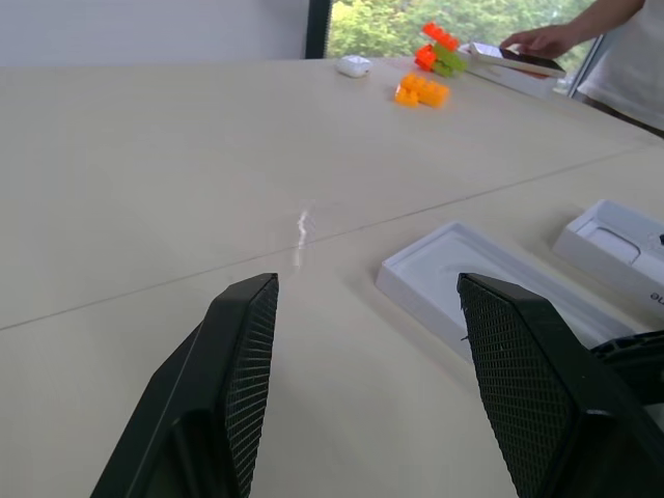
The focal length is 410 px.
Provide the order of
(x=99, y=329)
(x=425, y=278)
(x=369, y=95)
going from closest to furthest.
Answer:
(x=99, y=329) → (x=425, y=278) → (x=369, y=95)

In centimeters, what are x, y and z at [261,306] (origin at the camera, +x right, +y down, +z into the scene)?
(-1.4, 1.1, 8.2)

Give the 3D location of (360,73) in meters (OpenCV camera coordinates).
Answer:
(0.041, -0.248, 0.558)

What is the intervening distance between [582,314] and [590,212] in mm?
127

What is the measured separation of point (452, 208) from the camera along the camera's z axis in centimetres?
34.2

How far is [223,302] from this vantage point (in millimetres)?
77

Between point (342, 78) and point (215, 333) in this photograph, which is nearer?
point (215, 333)

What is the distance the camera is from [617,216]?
0.348 metres

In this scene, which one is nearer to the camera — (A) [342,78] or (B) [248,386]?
(B) [248,386]

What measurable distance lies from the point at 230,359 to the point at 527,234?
323 mm

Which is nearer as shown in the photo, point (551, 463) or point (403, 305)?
point (551, 463)

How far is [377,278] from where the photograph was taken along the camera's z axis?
257 millimetres

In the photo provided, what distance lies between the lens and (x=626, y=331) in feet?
0.838

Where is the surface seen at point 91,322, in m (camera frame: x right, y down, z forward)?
(-0.120, 0.035, 0.204)

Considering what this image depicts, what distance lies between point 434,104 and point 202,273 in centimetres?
40.7

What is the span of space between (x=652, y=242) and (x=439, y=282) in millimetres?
208

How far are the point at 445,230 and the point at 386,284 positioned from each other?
0.261ft

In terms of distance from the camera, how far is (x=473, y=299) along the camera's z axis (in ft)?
0.311

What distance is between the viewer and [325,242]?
0.281 m

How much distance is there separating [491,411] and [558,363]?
26 mm

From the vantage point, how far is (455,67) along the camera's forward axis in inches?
25.71

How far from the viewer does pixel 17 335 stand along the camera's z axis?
0.630 ft

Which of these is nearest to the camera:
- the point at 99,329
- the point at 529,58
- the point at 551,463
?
the point at 551,463
